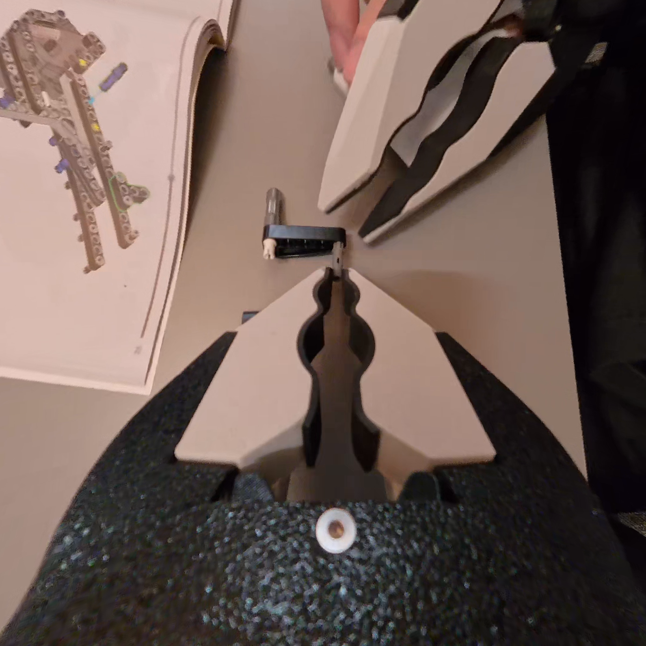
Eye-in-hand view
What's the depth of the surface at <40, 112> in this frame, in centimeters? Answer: ~15.1 centimetres
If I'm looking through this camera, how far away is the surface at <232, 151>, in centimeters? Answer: ~17.0 centimetres
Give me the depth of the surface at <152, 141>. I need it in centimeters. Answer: ~15.2 centimetres
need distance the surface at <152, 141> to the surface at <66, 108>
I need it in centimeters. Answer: ~4.0 centimetres
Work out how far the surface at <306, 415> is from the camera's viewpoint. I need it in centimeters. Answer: ~7.4 centimetres
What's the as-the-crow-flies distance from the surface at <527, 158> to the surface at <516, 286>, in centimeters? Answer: ~7.5 centimetres
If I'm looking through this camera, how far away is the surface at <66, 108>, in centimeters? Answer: ~15.0 centimetres
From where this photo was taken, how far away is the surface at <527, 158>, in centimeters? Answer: ~17.5 centimetres
